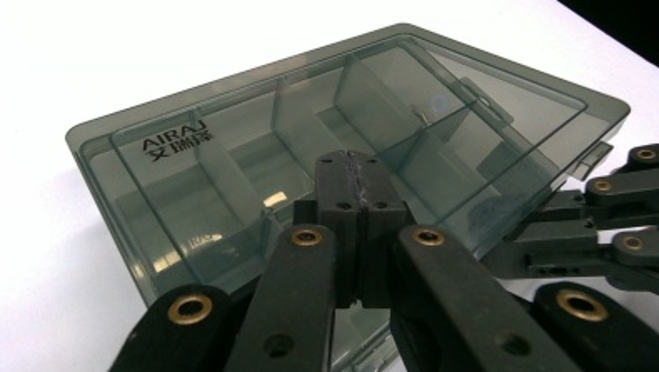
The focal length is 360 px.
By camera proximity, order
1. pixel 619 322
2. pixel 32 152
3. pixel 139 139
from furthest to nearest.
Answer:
1. pixel 32 152
2. pixel 139 139
3. pixel 619 322

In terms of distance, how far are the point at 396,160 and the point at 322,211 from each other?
0.398 feet

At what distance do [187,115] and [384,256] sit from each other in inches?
4.80

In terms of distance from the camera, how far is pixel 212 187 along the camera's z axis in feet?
0.617

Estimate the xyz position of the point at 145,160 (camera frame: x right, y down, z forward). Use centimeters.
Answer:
(-8.7, -1.2, 16.8)

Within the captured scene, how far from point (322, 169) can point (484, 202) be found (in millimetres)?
77

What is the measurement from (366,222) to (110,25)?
25.1 centimetres

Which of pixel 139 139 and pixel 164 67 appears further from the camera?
pixel 164 67

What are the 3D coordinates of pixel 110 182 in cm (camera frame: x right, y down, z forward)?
(-8.9, -0.1, 14.3)

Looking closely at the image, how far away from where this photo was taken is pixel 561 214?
0.137m

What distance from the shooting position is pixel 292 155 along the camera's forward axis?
21.0cm

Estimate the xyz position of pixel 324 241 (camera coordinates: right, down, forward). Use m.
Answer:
(-0.001, 0.011, 0.074)

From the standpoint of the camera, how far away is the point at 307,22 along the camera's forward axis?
0.289 metres

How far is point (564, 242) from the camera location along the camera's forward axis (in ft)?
0.414

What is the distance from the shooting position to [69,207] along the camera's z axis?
16.7 centimetres

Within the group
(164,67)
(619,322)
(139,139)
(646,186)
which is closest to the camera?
(619,322)

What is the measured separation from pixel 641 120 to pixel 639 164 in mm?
240

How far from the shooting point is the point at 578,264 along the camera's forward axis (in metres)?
0.127

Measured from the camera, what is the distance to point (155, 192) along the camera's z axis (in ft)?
0.585

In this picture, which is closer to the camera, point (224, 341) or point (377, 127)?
point (224, 341)

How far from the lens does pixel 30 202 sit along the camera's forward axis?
0.539ft

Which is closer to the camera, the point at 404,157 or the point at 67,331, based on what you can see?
the point at 67,331

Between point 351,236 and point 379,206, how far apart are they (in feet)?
0.033
